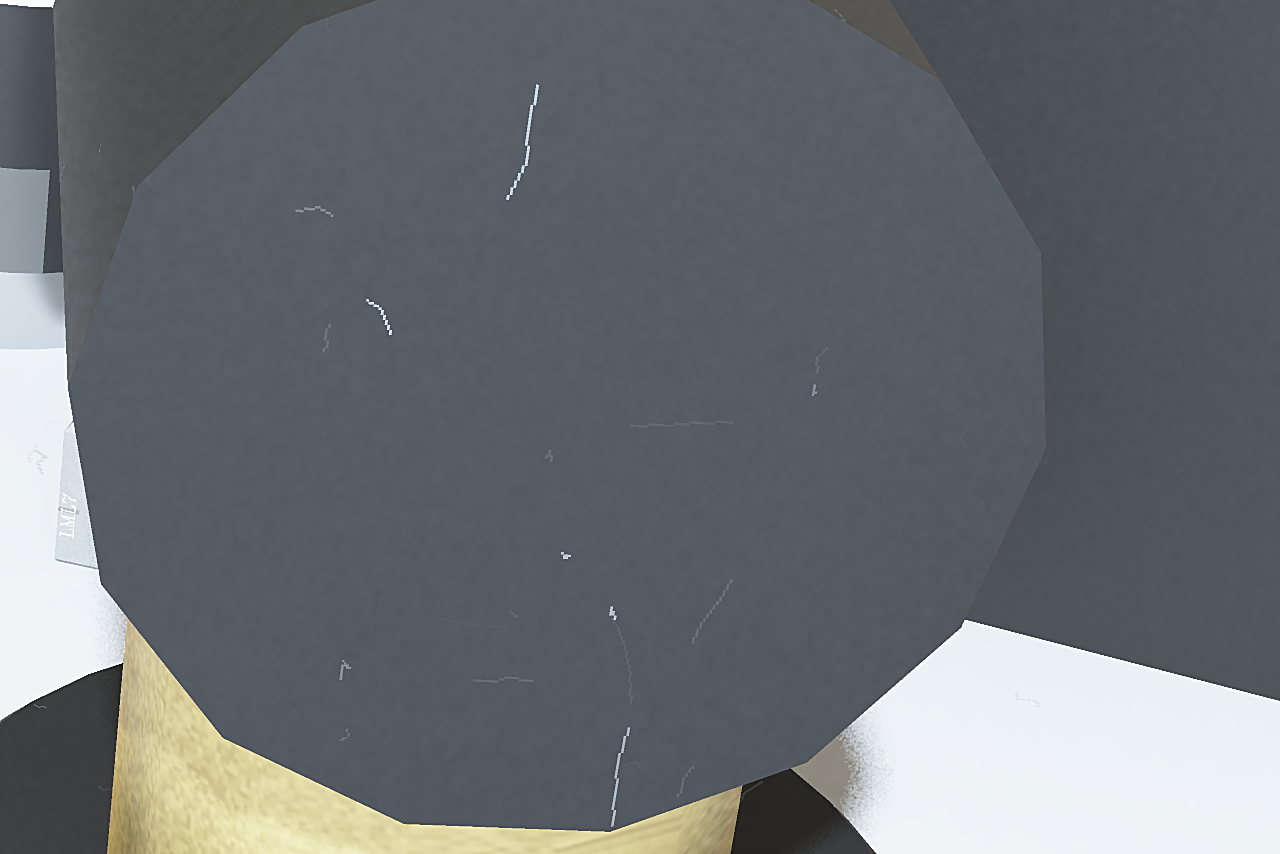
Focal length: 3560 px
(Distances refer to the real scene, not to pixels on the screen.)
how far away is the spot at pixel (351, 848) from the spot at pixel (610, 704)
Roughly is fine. 0.04m
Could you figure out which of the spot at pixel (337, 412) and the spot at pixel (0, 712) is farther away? the spot at pixel (0, 712)
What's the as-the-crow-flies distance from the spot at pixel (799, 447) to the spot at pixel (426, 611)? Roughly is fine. 0.04m
